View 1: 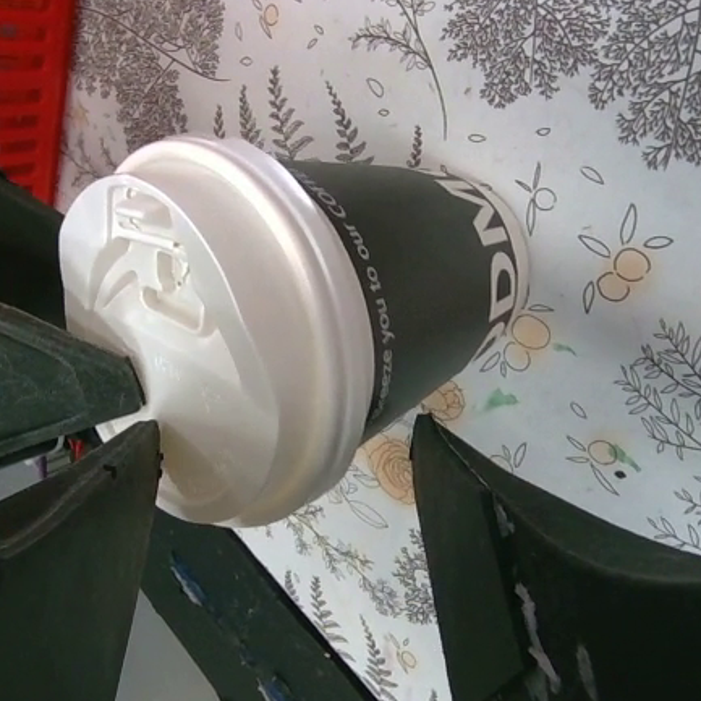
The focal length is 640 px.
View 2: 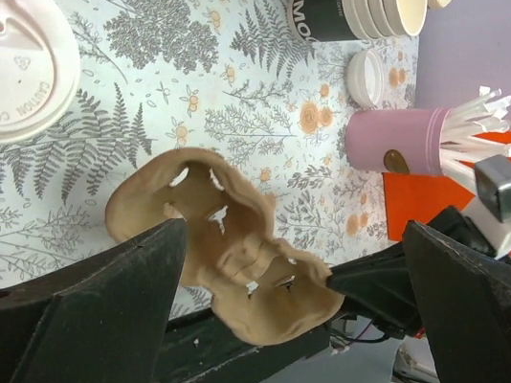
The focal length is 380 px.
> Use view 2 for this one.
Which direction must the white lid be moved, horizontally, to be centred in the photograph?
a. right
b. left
a.
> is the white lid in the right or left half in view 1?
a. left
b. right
a.
